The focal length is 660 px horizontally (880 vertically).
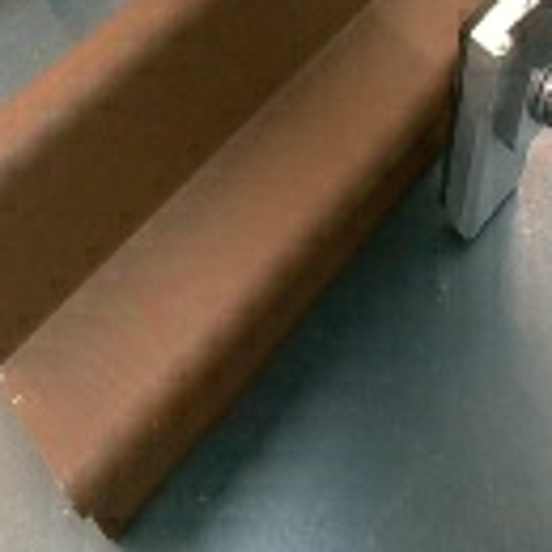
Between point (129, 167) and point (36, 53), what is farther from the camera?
point (36, 53)

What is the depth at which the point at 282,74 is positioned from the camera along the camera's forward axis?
136mm

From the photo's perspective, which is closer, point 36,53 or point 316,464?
point 316,464

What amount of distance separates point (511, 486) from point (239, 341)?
0.167ft

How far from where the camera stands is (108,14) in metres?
0.173

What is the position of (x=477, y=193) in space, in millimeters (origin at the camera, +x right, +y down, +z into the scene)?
(40, -12, 128)

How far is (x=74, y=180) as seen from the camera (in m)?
0.119

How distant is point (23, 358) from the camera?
0.398ft

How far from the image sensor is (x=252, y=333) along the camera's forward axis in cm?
12.3

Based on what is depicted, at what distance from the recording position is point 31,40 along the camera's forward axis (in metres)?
0.171

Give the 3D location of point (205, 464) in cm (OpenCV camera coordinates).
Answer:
(-1.2, 2.5, 12.0)

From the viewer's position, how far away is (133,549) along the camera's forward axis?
0.116 m

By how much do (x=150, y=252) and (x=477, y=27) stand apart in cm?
6.6

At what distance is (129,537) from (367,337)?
4.9cm

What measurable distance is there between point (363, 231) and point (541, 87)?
0.132 ft

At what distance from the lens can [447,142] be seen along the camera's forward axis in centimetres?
13.4

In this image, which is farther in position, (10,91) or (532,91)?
(10,91)

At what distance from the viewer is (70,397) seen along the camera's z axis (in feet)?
0.383

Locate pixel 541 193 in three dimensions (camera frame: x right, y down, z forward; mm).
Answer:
(57, -13, 136)

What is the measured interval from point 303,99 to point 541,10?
50mm

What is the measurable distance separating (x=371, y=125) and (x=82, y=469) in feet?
0.230
